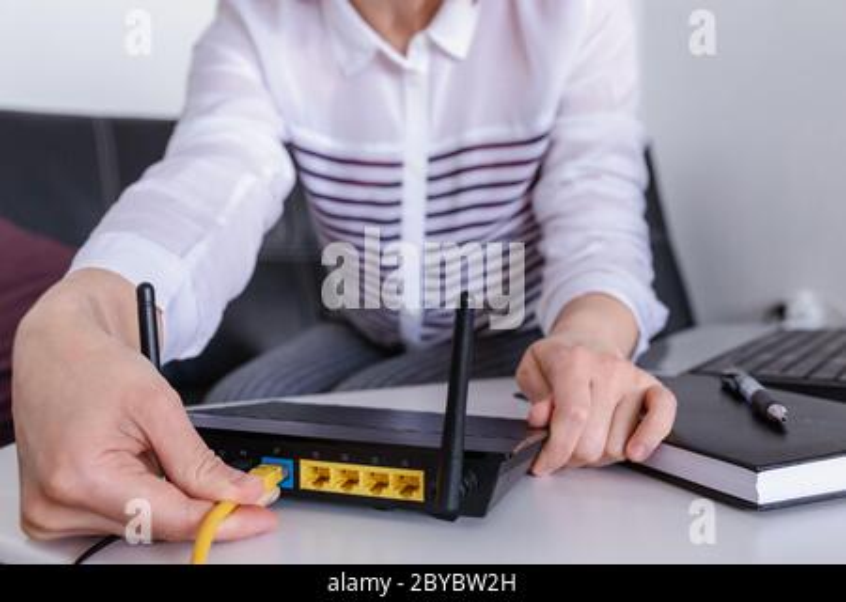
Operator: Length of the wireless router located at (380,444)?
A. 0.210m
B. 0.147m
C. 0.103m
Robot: A.
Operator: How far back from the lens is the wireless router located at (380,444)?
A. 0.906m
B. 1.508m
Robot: A.
